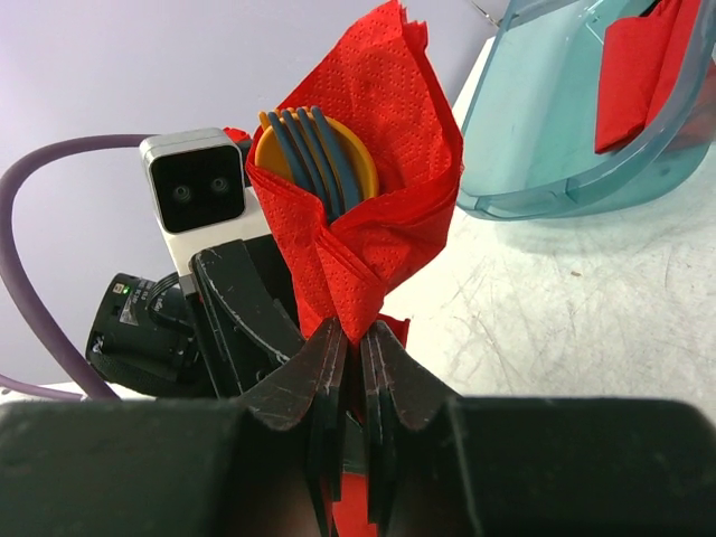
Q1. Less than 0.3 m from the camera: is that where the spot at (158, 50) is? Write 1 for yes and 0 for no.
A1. 0

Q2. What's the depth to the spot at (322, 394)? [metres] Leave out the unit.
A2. 0.083

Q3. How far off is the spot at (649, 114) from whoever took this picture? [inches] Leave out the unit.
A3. 14.7

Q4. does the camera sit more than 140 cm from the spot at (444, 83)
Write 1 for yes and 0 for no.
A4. 0

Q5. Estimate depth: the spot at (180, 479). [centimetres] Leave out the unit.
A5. 3.0

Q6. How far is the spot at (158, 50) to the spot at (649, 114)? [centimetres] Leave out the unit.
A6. 60.2

